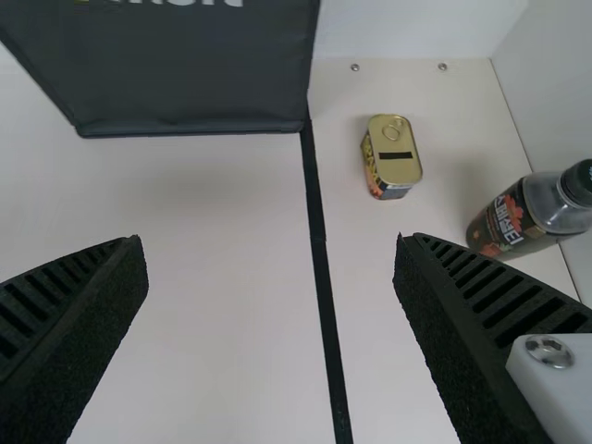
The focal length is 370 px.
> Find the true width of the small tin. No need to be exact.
About 6 cm.
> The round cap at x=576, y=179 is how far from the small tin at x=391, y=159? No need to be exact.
About 18 cm.
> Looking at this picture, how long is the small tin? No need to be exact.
I'd put the small tin at 11 cm.
